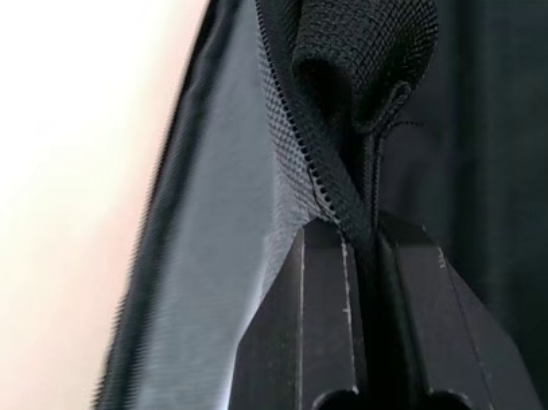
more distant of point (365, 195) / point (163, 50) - Point (163, 50)
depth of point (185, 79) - 18.0 cm
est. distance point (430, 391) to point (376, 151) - 4.6 cm
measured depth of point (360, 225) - 7.8 cm
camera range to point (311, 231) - 8.0 cm
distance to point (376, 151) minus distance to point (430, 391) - 3.5 cm
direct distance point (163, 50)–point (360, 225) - 13.4 cm
